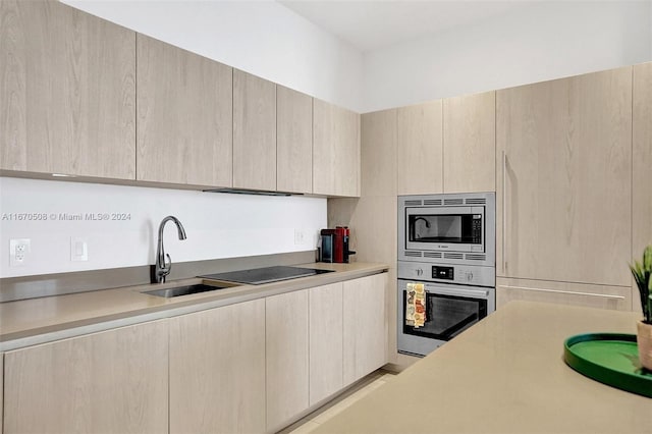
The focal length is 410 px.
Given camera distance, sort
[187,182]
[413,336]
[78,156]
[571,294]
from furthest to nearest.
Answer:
[413,336], [571,294], [187,182], [78,156]

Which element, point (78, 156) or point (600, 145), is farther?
point (600, 145)

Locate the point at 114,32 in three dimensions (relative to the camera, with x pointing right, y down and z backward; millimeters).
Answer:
(-938, -821, -1810)

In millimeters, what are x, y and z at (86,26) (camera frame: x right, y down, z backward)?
(-1010, -800, -1716)

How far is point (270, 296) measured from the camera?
2.21 m

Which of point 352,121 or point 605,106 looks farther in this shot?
point 352,121

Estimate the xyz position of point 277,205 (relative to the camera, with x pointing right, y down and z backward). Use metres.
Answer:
(-0.37, -0.09, -3.10)

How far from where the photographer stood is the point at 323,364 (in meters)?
2.62

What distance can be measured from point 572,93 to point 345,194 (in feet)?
5.45

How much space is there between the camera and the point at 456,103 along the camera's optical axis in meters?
2.98

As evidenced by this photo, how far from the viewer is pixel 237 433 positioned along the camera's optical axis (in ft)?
6.63

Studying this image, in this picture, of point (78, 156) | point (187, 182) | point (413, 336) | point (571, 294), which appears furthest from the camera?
point (413, 336)

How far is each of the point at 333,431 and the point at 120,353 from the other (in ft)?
3.93

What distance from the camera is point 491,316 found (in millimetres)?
1535

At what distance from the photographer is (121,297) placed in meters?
1.83

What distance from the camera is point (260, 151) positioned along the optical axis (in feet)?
8.18

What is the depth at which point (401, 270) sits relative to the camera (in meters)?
3.23

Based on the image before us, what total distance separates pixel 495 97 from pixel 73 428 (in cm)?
295

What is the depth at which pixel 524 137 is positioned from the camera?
272 cm

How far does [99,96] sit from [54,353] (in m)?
1.05

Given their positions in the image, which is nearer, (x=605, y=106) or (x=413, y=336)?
(x=605, y=106)

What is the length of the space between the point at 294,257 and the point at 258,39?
1.65m

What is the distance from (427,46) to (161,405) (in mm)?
3449
